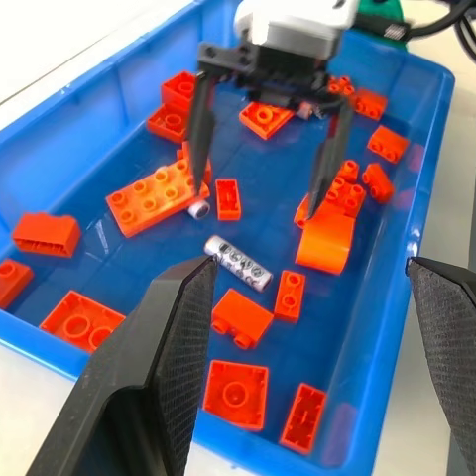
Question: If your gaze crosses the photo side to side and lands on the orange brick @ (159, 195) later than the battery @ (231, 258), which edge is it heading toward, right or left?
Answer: left

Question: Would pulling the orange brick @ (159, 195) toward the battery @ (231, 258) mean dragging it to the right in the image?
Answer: yes

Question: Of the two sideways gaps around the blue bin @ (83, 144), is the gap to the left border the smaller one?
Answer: yes

